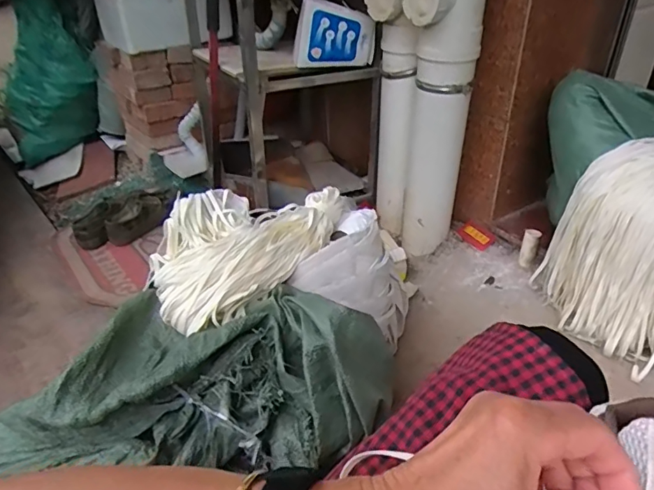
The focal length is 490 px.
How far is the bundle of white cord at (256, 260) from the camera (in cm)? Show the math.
Endpoints: (149, 277), (341, 215)
Actual size ≈ 33.7 cm
Size in the image = sqrt((341 - 149)^2 + (277 - 215)^2) = 202 px
Depth = focal length * actual size / size in the image = 490 * 33.7 / 202 = 81.7 cm
